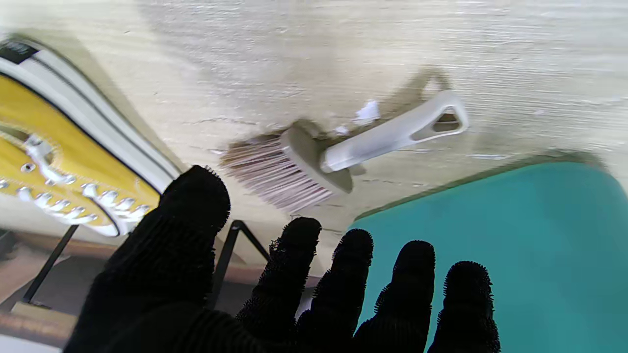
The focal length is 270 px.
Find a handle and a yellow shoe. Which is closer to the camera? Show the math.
Handle: pixel (406, 130), depth: about 16.6 cm
Yellow shoe: pixel (81, 165), depth: about 20.4 cm
Compare the depths: 16.6 < 20.4
Closer: handle
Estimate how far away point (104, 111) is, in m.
0.208
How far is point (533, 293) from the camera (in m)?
0.149
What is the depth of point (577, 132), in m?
0.159
